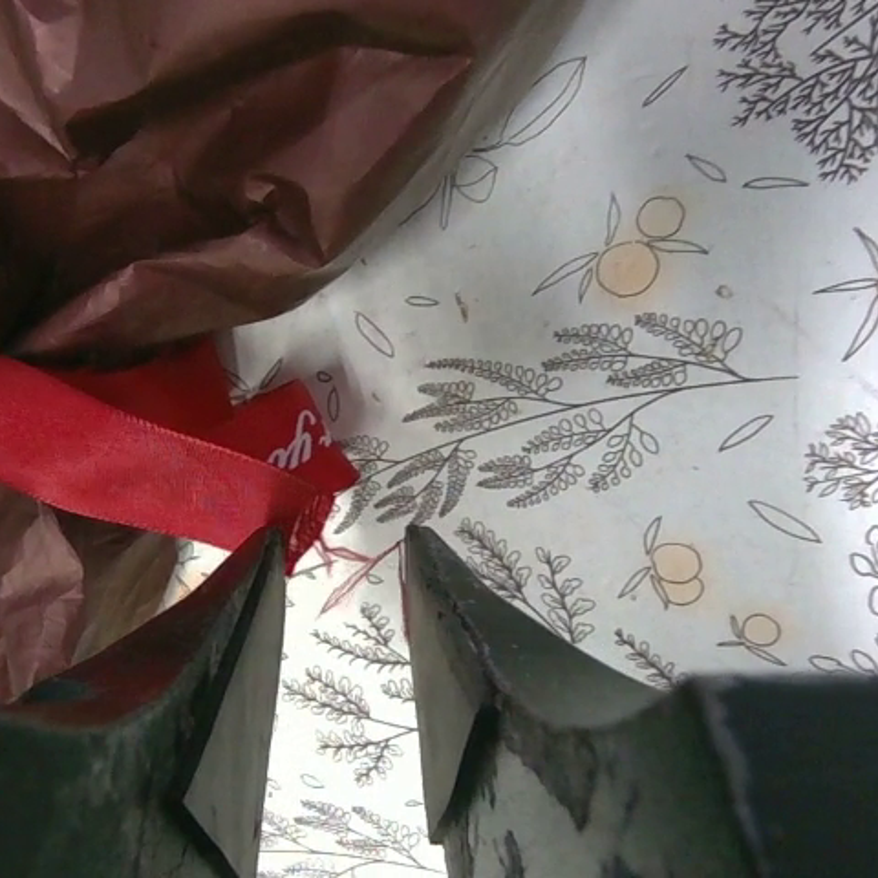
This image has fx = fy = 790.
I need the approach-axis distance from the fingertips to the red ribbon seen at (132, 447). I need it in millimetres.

9 millimetres

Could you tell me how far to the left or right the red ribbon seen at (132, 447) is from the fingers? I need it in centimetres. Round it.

left by 4 centimetres

